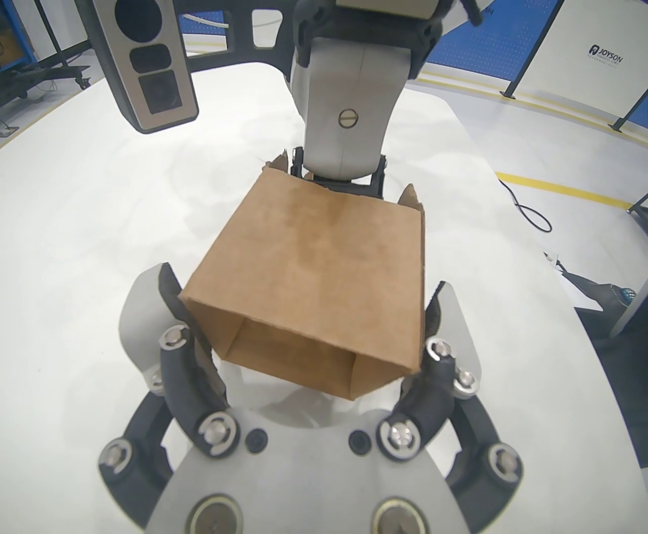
Operator: I'd like to know the width of the cardboard near 307,290.
1) 72.2 cm
2) 16.5 cm
3) 34.5 cm
4) 7.9 cm
Robot: 4
Operator: Depth to the cardboard near 307,290, please.
1) 4.9 cm
2) 8.3 cm
3) 1.7 cm
4) 2.9 cm
Robot: 2
